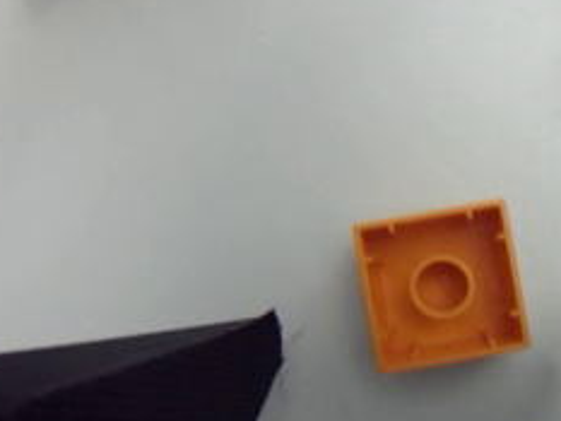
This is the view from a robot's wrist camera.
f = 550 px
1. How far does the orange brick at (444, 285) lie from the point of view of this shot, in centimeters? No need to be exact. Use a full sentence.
In this image, the depth of the orange brick at (444, 285) is roughly 11 cm.
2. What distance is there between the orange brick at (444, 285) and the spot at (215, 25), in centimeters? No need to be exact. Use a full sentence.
The estimated distance from the spot at (215, 25) to the orange brick at (444, 285) is 10 cm.
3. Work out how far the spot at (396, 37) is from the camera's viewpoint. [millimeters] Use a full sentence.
The camera is separated from the spot at (396, 37) by 134 mm.
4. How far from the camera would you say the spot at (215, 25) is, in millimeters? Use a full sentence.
The spot at (215, 25) sits 150 mm from the camera.
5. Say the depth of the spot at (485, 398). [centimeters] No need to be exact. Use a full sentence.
The spot at (485, 398) appears at a camera distance of 12 cm.
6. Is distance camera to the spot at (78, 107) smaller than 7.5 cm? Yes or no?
no
